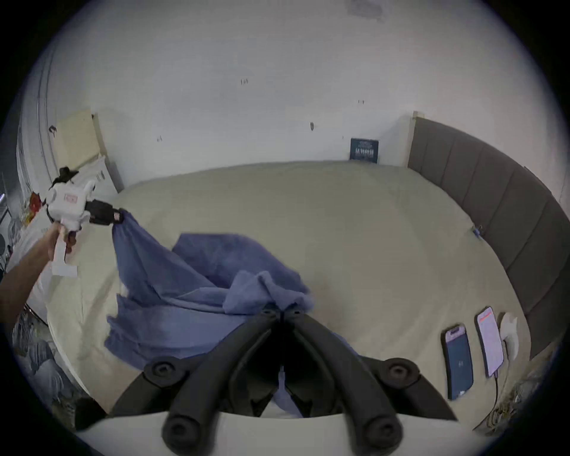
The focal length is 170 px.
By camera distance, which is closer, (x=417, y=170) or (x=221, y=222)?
(x=221, y=222)

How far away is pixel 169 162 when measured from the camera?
91.9 centimetres

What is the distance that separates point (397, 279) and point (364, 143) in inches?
32.63

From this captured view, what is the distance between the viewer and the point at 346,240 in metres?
0.383

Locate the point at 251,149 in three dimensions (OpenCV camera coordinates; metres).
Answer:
(-0.191, -0.452, 0.883)

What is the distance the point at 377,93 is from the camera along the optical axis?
2.049 ft

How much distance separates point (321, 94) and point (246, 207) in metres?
0.712

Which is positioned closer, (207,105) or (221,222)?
(221,222)

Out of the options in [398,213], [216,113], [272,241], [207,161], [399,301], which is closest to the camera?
[399,301]

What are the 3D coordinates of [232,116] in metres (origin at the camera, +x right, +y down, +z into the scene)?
(-0.286, -0.608, 0.762)

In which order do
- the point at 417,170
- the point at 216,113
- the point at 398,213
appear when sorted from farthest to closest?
the point at 216,113 > the point at 417,170 > the point at 398,213

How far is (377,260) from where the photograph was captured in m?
0.329

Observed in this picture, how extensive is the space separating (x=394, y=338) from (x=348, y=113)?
38.13 inches

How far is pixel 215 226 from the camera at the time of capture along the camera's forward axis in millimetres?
463

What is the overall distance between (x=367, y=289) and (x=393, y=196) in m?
0.392

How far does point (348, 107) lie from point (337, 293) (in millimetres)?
901

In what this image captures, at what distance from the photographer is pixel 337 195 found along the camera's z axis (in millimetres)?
543

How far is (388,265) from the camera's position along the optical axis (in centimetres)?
31.3

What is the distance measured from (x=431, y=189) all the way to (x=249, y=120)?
0.943m

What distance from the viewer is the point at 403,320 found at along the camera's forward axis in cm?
22.4

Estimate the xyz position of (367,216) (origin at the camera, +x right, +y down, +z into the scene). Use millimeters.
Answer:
(233, -33, 441)

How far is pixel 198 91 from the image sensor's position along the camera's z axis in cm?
64.6
